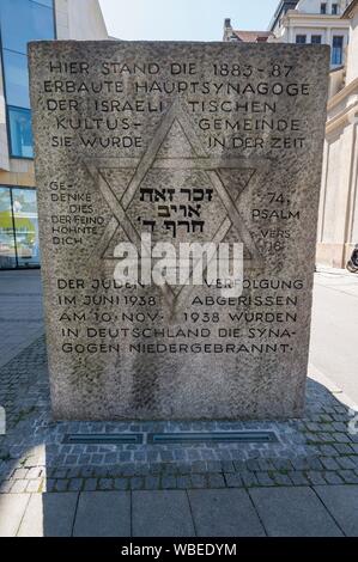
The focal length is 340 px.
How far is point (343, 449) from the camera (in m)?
2.999
